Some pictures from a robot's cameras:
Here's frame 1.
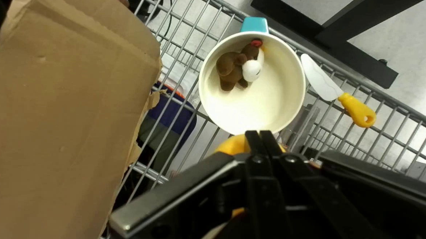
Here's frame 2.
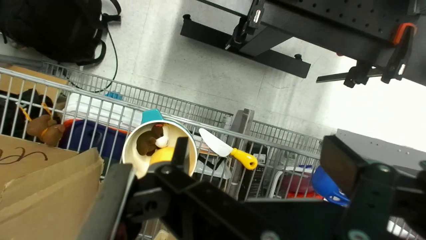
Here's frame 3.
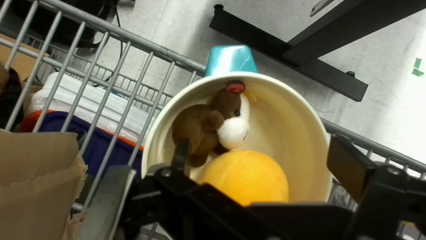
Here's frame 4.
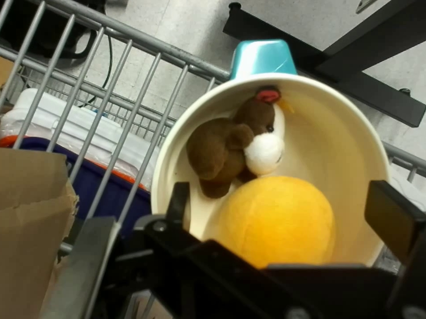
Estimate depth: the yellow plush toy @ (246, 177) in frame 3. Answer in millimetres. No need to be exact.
The camera's distance to the yellow plush toy @ (246, 177) in frame 3 comes out to 166 mm.
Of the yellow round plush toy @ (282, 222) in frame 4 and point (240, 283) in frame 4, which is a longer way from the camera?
In terms of distance to the camera, between the yellow round plush toy @ (282, 222) in frame 4 and point (240, 283) in frame 4 the larger belongs to the yellow round plush toy @ (282, 222) in frame 4.
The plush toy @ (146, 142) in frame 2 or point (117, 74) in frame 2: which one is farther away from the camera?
Comparing point (117, 74) in frame 2 and the plush toy @ (146, 142) in frame 2, the more distant object is point (117, 74) in frame 2.
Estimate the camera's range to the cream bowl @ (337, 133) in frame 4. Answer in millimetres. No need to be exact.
The camera's distance to the cream bowl @ (337, 133) in frame 4 comes out to 181 mm.
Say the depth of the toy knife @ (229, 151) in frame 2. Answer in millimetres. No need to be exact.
The toy knife @ (229, 151) in frame 2 has a depth from the camera of 472 mm.
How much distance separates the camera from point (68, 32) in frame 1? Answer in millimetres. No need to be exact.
The camera is separated from point (68, 32) in frame 1 by 194 mm.
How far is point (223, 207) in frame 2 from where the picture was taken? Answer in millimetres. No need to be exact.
The scene depth at point (223, 207) in frame 2 is 85 mm.
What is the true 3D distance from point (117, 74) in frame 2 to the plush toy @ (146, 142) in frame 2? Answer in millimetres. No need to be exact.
The Euclidean distance from point (117, 74) in frame 2 to the plush toy @ (146, 142) in frame 2 measures 833 mm.
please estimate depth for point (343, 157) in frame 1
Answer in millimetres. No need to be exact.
Judging by eye, point (343, 157) in frame 1 is 128 mm from the camera.
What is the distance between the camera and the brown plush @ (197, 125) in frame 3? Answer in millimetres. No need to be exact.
Looking through the camera, the brown plush @ (197, 125) in frame 3 is about 177 mm away.
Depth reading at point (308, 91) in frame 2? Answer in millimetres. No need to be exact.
The distance between the lens and point (308, 91) in frame 2 is 1219 mm.
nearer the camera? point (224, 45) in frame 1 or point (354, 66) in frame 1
Of point (224, 45) in frame 1 and point (354, 66) in frame 1, the lower depth value goes to point (224, 45) in frame 1.
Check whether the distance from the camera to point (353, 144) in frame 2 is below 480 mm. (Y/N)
N
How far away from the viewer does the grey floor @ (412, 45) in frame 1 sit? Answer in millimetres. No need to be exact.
From the lens, the grey floor @ (412, 45) in frame 1 is about 1080 mm away.
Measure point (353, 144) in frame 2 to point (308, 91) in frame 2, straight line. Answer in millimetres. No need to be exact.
Between point (353, 144) in frame 2 and point (308, 91) in frame 2, the distance is 327 mm.
